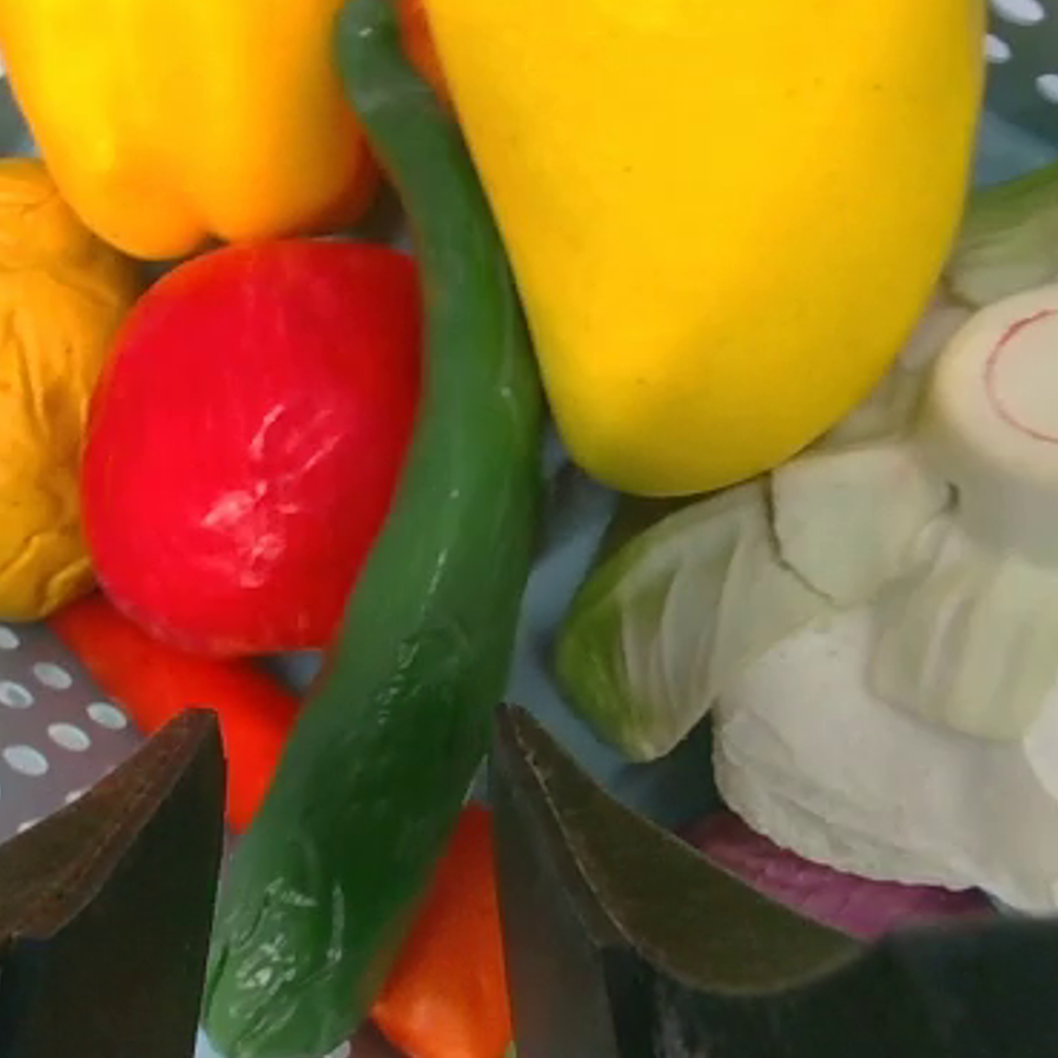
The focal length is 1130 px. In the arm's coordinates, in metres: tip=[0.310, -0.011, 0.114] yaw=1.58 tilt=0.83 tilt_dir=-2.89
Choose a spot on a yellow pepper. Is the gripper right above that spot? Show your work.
Yellow pepper: at (718, 93)
Going straight down, the gripper lands at: (351, 736)
Gap right in the picture: about 0.046 m
Gap up in the picture: about 0.073 m
Picture right, in the arm's axes = (cos(yaw), sin(yaw)) = (cos(1.58), sin(1.58)) = (-0.009, 1.000)
Picture up, in the arm's axes = (-sin(yaw), cos(yaw)) = (-1.000, -0.009)
Move = gap right * picture right + gap up * picture up = 0.046 * (-0.009, 1.000) + 0.073 * (-1.000, -0.009) = (-0.073, 0.045) m
Target = tip + move = (0.310, -0.011) + (-0.073, 0.045) = (0.237, 0.034) m
Length of the move = sqrt((-0.073)^2 + 0.045^2) = 0.086 m
Lined up (within 0.02 m)? 0.086 >= 0.02, so no
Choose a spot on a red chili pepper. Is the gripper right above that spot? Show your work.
Red chili pepper: at (150, 680)
Going straight down, the gripper lands at: (351, 736)
Gap right in the picture: about -0.061 m
Gap up in the picture: about -0.004 m
Picture right, in the arm's axes = (cos(yaw), sin(yaw)) = (cos(1.58), sin(1.58)) = (-0.009, 1.000)
Picture up, in the arm's axes = (-sin(yaw), cos(yaw)) = (-1.000, -0.009)
Move = gap right * picture right + gap up * picture up = -0.061 * (-0.009, 1.000) + (-0.004) * (-1.000, -0.009) = (0.005, -0.061) m
Target = tip + move = (0.310, -0.011) + (0.005, -0.061) = (0.315, -0.072) m
Length of the move = sqrt(0.005^2 + (-0.061)^2) = 0.061 m
Lined up (within 0.02 m)? 0.061 >= 0.02, so no
